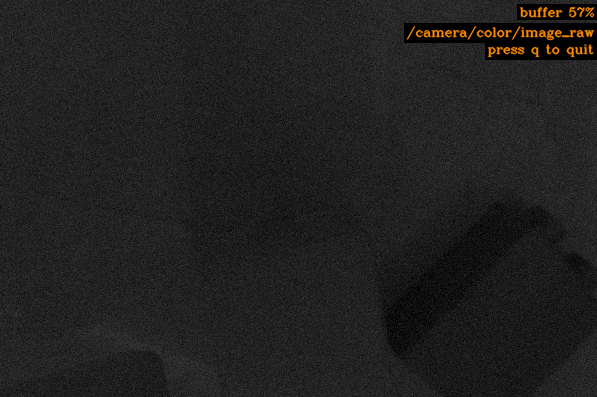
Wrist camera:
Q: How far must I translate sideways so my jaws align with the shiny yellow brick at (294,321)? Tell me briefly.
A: 18 mm to the left.
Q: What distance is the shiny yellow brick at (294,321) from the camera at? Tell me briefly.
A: Around 113 mm.
